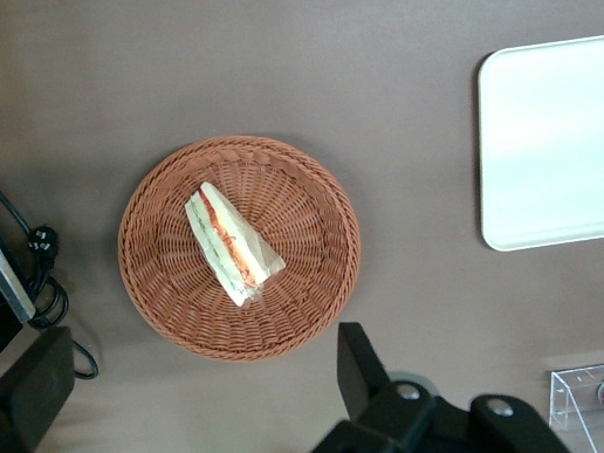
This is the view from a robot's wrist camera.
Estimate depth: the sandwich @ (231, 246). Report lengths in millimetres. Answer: 501
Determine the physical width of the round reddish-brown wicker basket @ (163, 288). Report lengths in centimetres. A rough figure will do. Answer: 29
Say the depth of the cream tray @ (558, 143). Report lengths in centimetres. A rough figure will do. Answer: 58
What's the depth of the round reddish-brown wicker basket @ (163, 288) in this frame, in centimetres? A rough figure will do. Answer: 59
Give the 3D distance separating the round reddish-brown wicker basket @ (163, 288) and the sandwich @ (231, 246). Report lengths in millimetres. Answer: 147
